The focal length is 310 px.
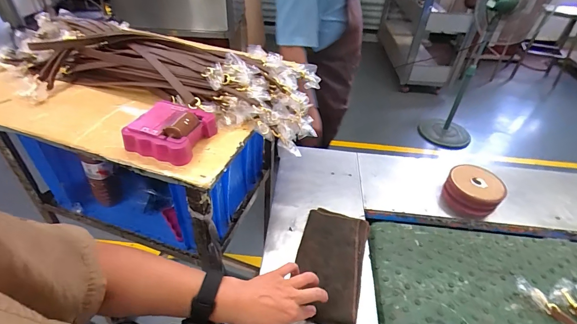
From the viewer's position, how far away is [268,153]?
92.5 cm

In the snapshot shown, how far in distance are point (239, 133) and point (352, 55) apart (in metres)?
0.846

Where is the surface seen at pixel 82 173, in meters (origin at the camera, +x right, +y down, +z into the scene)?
(-0.503, 0.029, 0.763)

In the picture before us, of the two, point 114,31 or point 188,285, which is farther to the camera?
point 114,31

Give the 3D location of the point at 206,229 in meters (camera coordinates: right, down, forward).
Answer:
(-0.158, 0.129, 0.600)

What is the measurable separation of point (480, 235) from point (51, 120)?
34.86 inches

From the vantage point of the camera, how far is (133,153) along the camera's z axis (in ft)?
1.583

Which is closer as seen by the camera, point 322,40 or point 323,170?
point 323,170

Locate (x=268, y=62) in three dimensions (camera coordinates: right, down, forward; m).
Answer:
(-0.047, -0.229, 0.716)

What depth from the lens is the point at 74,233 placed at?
335mm

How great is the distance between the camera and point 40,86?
0.568 m

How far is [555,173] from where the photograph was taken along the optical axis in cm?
83.1

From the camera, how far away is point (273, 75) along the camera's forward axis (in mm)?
634

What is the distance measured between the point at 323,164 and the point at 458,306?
1.353 ft

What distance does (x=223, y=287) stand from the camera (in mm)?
427

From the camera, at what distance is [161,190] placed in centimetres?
82.5

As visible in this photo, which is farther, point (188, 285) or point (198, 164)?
point (198, 164)

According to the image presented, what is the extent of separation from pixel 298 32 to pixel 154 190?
739mm

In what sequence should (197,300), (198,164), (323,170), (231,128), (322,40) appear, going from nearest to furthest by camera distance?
1. (197,300)
2. (198,164)
3. (231,128)
4. (323,170)
5. (322,40)

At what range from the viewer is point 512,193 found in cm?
74.6

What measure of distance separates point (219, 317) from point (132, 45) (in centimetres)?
54.2

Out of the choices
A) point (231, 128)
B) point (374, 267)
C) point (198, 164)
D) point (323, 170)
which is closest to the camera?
point (198, 164)

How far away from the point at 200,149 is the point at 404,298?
453 mm
